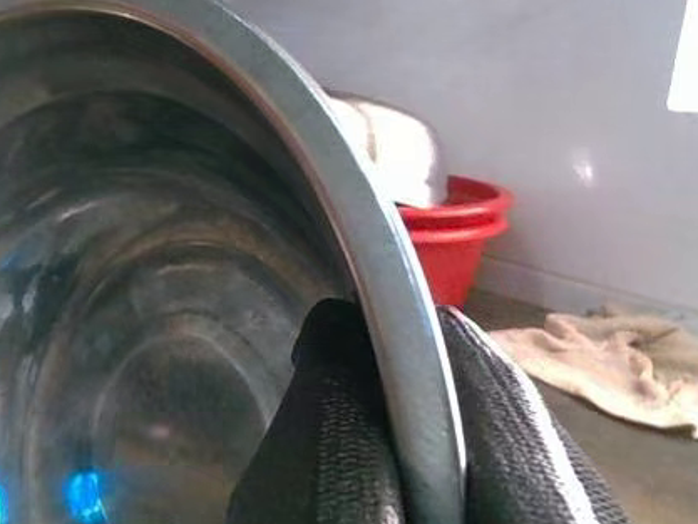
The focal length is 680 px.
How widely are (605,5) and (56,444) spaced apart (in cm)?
59.1

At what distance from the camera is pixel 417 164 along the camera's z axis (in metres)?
0.516

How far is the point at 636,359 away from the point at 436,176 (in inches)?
7.97

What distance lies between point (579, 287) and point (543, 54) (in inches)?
8.60

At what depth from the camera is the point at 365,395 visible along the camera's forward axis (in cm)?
6.8

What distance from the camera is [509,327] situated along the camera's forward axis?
58.4 centimetres

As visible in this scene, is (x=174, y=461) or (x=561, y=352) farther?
(x=561, y=352)

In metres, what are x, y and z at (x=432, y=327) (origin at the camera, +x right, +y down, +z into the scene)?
(0.008, 0.006, 0.066)

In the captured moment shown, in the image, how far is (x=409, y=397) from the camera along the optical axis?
6.4 centimetres

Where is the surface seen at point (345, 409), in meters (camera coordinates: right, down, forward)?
(0.000, 0.014, 0.065)

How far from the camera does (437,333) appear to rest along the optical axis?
0.066 metres

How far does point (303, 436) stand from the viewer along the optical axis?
0.063 m

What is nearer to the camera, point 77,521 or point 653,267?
point 77,521

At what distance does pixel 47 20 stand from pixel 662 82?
567 mm

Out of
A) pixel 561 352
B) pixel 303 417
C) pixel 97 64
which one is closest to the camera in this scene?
pixel 303 417

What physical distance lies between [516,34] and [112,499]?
613 millimetres

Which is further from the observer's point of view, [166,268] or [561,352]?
[561,352]

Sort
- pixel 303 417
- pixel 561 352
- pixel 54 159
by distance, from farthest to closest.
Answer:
pixel 561 352, pixel 54 159, pixel 303 417

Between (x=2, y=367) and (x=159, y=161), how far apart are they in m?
0.063

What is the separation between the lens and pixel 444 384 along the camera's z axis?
65 mm

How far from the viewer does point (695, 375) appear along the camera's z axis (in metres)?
0.497

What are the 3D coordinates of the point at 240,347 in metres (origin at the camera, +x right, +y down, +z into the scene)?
(-0.021, 0.016, 0.128)

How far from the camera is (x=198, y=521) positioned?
0.128 m
